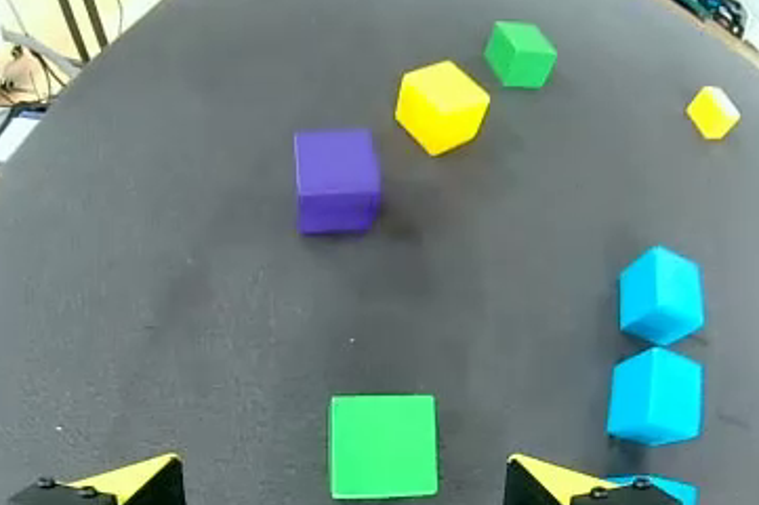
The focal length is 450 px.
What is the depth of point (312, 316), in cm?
16.4
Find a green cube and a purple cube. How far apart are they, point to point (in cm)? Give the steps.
Green cube: pixel (381, 436), depth: about 12.0 cm
Purple cube: pixel (335, 158), depth: about 15.6 cm
Gap in the image plane: about 9.1 cm
Depth gap = 15.6 - 12.0 = 3.6 cm
Straight-line distance = sqrt(gap in the image plane^2 + depth gap^2) = sqrt(9.1^2 + 3.6^2) = 9.8 cm
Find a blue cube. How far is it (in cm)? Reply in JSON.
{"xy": [663, 310], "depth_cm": 15.2}
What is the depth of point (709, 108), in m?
0.239
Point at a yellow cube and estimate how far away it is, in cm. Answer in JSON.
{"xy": [442, 106], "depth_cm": 17.7}
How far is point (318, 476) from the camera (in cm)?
14.2
